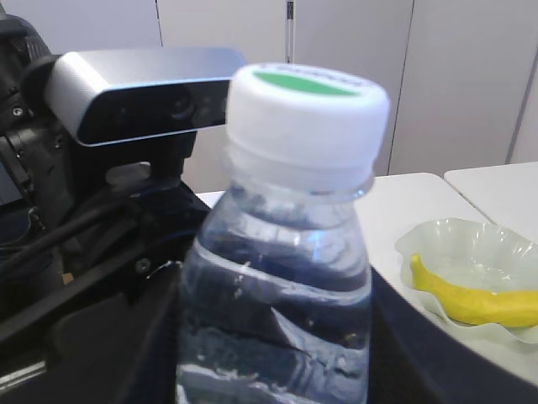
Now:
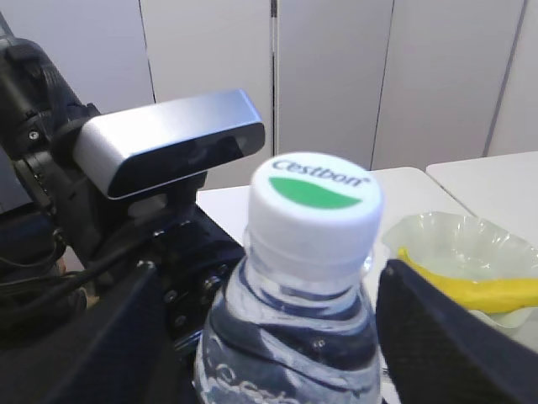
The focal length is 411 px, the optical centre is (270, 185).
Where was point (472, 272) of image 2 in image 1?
[492, 283]
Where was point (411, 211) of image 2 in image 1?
[427, 218]
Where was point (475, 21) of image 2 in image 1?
[498, 25]
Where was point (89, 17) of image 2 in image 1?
[106, 17]
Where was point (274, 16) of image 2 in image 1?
[290, 18]
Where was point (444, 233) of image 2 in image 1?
[461, 241]
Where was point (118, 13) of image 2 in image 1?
[134, 14]
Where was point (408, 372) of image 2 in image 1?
on the gripper
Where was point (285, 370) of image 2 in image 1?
moved
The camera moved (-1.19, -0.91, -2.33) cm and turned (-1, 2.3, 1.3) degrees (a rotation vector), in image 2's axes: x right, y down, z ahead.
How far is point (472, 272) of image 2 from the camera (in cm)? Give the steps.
In image 1: (492, 283)
Lens distortion: small
With the camera's turn undone = (492, 283) rotated by (1, -2.3, -1.3) degrees = (472, 269)
Disparity in y = 269 - 272 = -3 px, too small to triangulate
Depth ~ 63.3 cm
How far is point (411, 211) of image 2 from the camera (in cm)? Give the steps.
In image 1: (427, 218)
Lens distortion: small
With the camera's turn undone = (427, 218) rotated by (1, -2.3, -1.3) degrees = (409, 207)
Disparity in y = 207 - 211 = -4 px, too small to triangulate
Depth ~ 77.9 cm
